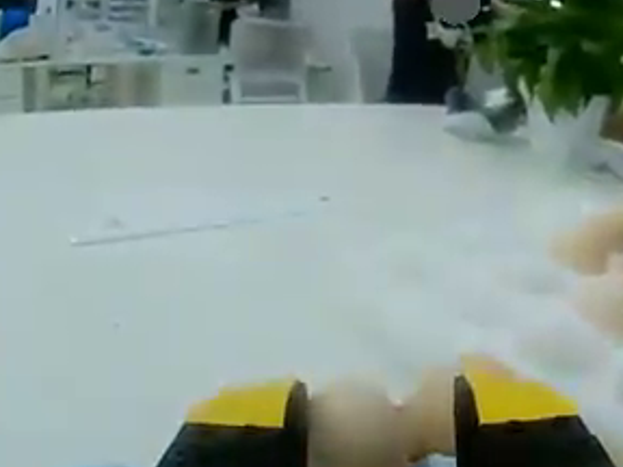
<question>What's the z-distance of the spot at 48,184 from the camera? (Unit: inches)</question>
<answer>About 16.7 inches from the camera.</answer>
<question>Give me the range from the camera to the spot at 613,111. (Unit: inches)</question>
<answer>It's 25.1 inches away.</answer>
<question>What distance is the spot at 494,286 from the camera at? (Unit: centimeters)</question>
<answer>Close to 24.3 centimeters.</answer>
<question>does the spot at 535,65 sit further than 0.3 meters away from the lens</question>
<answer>yes</answer>
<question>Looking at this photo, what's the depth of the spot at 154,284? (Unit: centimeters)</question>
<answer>28.4 centimeters.</answer>
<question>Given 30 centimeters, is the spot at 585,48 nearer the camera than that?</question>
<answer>no</answer>
